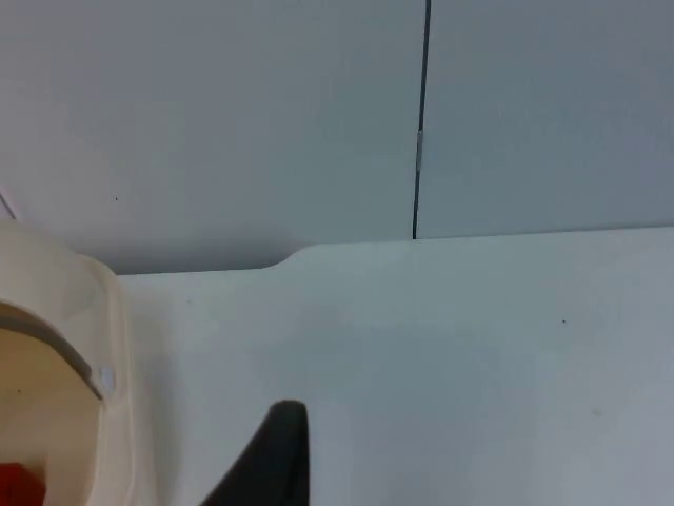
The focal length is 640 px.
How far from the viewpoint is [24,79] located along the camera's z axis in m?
0.515

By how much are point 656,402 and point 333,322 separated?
28.9 cm

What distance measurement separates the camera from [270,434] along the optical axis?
0.326 feet

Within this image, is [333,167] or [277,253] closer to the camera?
[333,167]

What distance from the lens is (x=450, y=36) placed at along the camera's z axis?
49.1 cm

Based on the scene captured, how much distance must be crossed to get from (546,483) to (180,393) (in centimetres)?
31.7

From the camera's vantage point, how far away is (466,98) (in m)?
0.537

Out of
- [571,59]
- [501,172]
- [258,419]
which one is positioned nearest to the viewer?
[571,59]

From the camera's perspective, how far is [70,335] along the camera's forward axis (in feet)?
1.266

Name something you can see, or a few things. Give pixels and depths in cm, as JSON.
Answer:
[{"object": "box", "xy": [106, 349], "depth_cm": 43.3}, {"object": "red block", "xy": [19, 488], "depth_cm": 49.4}]

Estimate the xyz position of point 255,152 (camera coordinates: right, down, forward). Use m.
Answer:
(-0.073, -0.108, 0.580)

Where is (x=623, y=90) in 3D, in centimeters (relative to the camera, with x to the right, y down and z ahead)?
(23.8, -15.0, 53.5)

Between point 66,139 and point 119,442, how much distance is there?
11.53 inches

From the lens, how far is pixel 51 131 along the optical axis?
0.556m

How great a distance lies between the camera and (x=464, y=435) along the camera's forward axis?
53.7 cm

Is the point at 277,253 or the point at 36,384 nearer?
the point at 36,384

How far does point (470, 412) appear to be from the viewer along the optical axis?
55.0 cm

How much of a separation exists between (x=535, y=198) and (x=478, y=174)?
72mm
